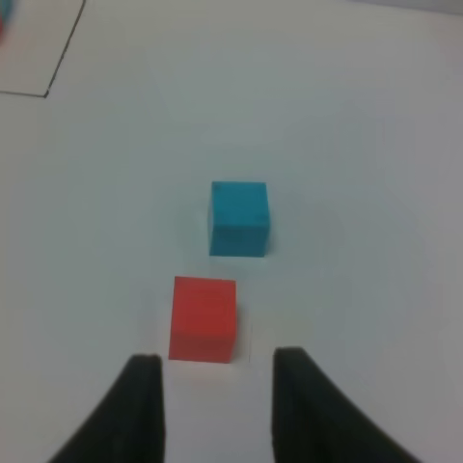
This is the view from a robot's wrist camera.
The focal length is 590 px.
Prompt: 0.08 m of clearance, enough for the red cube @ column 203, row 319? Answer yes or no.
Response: Yes.

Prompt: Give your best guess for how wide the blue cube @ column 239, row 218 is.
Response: From the image, the width of the blue cube @ column 239, row 218 is estimated at 0.041 m.

